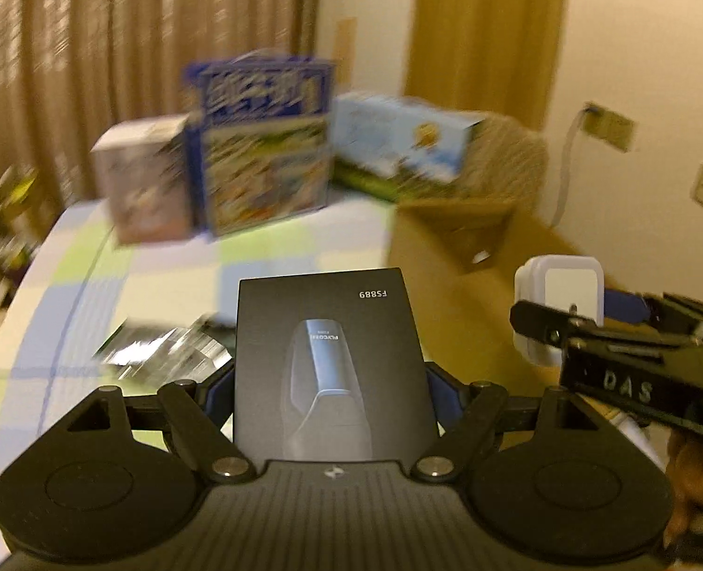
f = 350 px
From where the picture was taken, the point at (96,208) is about 568mm away.
Between the point at (133,103) and the point at (448,153), the nearer to the camera turns out to be the point at (448,153).
Of the point at (531,404) and the point at (145,360), the more remote from the camera is the point at (145,360).
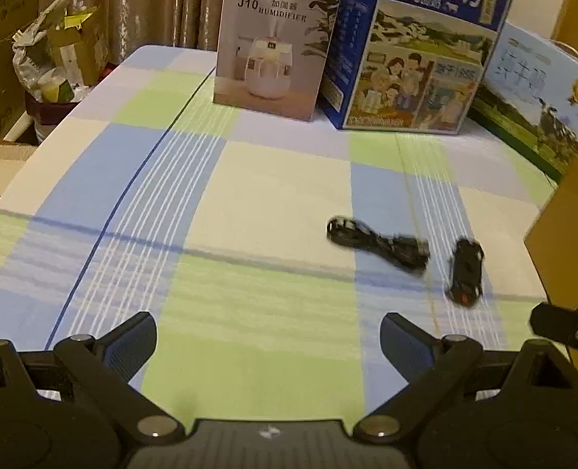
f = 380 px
From where the picture was taken, the point at (240,158) is about 400mm away.
Between the point at (219,284) and the point at (114,137), the nearer to the camera turns out to be the point at (219,284).
Of the point at (404,37) and the point at (191,315), the more remote from the camera is the point at (404,37).
